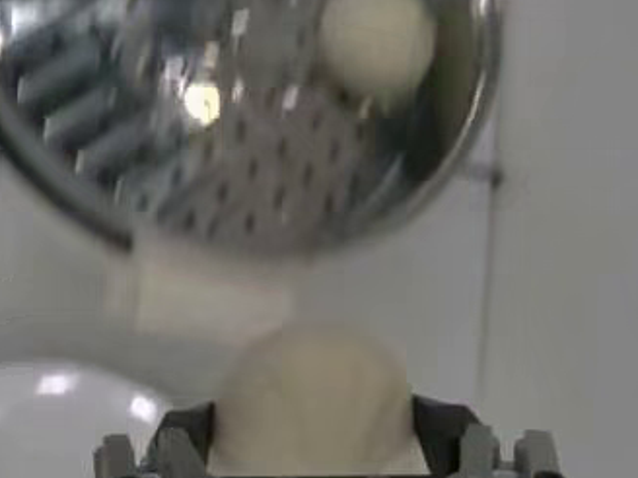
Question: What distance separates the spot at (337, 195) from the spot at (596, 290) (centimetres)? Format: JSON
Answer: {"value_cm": 25.8}

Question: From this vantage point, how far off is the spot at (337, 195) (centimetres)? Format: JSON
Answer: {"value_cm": 40.5}

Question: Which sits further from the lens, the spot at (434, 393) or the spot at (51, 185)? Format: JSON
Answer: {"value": "spot at (434, 393)"}

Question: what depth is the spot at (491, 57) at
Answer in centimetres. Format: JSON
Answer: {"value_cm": 39.6}

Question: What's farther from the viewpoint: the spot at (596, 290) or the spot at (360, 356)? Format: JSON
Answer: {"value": "spot at (596, 290)"}

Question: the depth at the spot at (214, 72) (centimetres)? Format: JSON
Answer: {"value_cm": 38.1}

